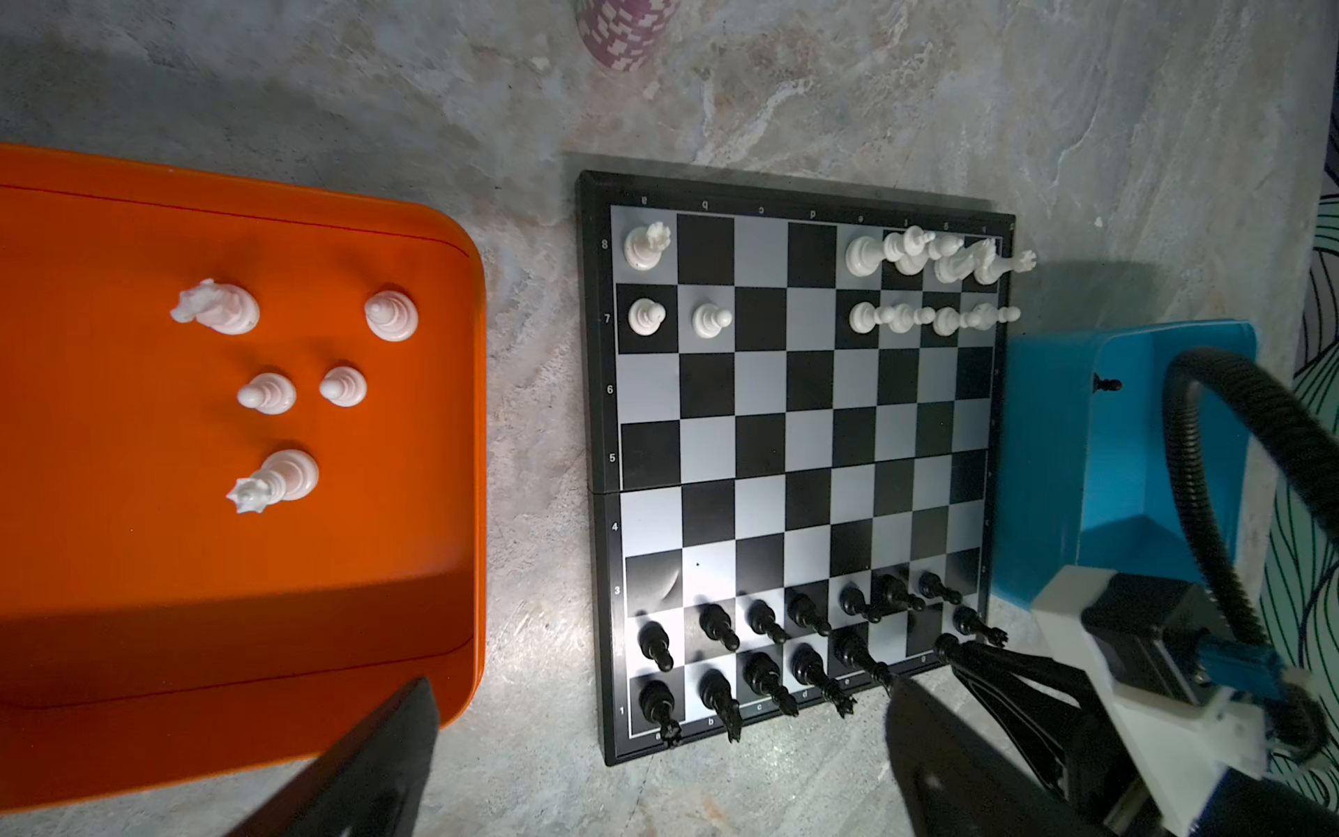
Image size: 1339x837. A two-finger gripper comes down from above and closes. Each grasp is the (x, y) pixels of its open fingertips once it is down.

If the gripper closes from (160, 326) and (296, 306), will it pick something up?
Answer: Yes

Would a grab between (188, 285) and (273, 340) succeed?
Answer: Yes

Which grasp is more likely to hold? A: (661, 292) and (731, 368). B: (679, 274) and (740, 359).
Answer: B

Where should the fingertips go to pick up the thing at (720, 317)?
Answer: [[678, 319], [735, 324]]

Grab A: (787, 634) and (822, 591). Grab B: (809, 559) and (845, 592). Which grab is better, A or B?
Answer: A

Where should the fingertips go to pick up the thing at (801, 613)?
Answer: [[799, 587], [810, 640]]

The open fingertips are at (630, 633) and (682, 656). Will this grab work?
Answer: Yes

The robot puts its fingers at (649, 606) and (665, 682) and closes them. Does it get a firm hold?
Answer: Yes

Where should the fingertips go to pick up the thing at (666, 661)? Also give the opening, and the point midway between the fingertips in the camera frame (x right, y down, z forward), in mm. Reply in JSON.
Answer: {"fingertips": [[624, 660], [686, 631]], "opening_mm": 35, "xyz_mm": [-2, 105, 246]}

